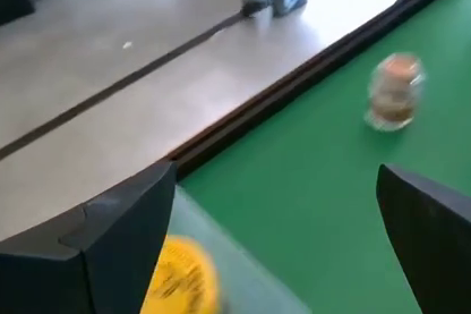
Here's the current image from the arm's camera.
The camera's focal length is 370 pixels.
Question: In the wrist image, what vertical offset does the yellow lid at pixel (183, 293) have from the end effector's pointing axis? Answer in centimeters. A rough figure will do. Answer in a sentence.
Answer: In end-effector coordinates, the vertical delta from the gripper's pointing axis to the yellow lid at pixel (183, 293) is 6 centimetres down.

Question: distance left right from fingers to the small tan-lidded jar? Answer in centimeters. A rough figure will do. Answer in a sentence.
Answer: The lateral offset of the small tan-lidded jar from the gripper fingertips is 12 centimetres right.

Question: Which way should I jog the tool to line it up with the yellow lid at pixel (183, 293), left or right? Answer in a sentence.
Answer: Relative to the gripper, the yellow lid at pixel (183, 293) is on the left.

Question: how much further forward from the jaw tips to the small tan-lidded jar
Answer in centimeters. A rough figure will do. Answer in a sentence.
Answer: To be level with the small tan-lidded jar, the gripper must still advance 20 centimetres.

